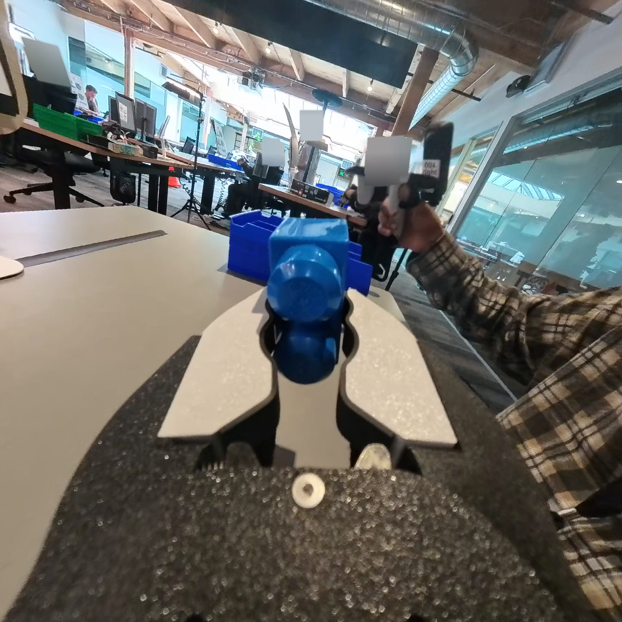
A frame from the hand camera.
Question: does the blue block at [308, 269] sit further than 120 millimetres away from the lens
(yes/no)
Answer: no

Question: Figure out the depth difference between the spot at [348, 211] and the closer blue bin at [247, 244]
A rough figure will do. Use a full sentence.
Answer: The depth of the spot at [348, 211] exceeds that of the blue bin at [247, 244] by 1456 millimetres.

Question: What's the distance from my viewpoint to the spot at [540, 413]? A rough figure will do. Use a full sentence.
Answer: From the lens, the spot at [540, 413] is about 323 millimetres away.

Question: Which one is deeper in the image, the spot at [61, 312] or the spot at [423, 225]? Use a full sentence.
Answer: In this photo, of the spot at [423, 225] and the spot at [61, 312], the more distant one is the spot at [423, 225].

Question: How far into the scene is the spot at [515, 330], counting from the camera? A rough figure will do. Use a full sentence.
Answer: The spot at [515, 330] appears at a camera distance of 435 millimetres.

Question: What's farther from the viewpoint: the spot at [29, 228] or the spot at [8, 150]? Use a full sentence.
Answer: As for the spot at [29, 228] and the spot at [8, 150], the farther away is the spot at [8, 150].

